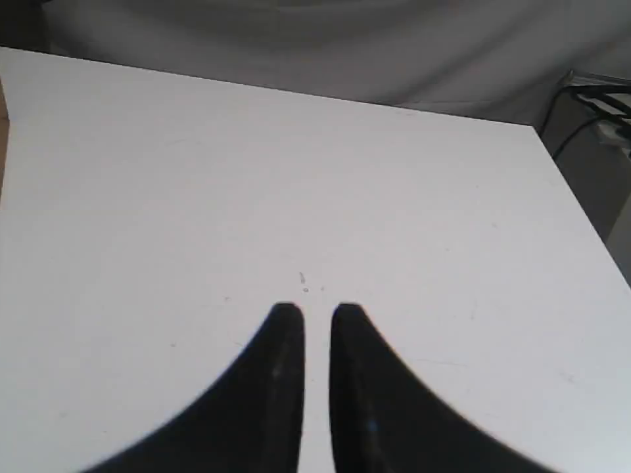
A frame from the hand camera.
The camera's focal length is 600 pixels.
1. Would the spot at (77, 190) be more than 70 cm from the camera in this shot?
No.
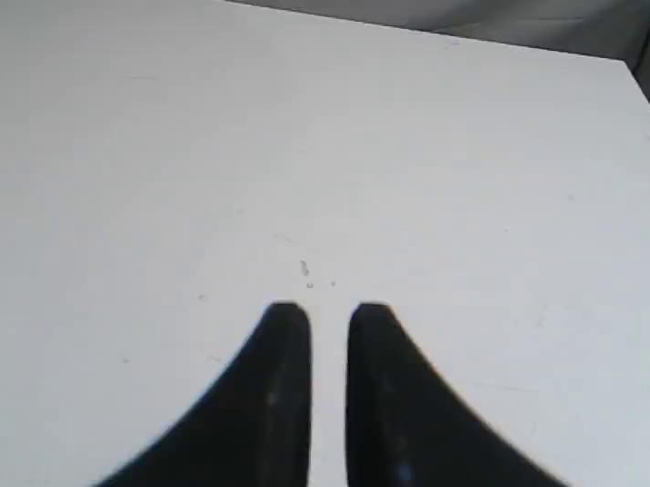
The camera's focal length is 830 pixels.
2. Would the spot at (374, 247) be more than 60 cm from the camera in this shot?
No.
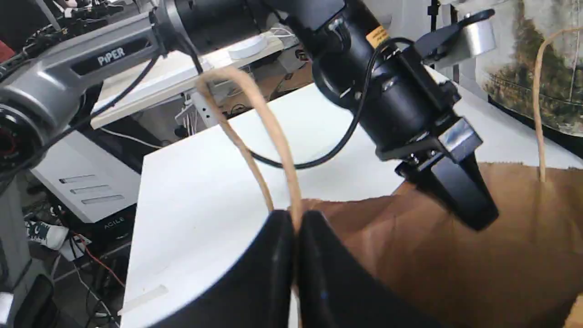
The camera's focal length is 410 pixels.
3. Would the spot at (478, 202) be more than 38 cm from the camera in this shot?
No.
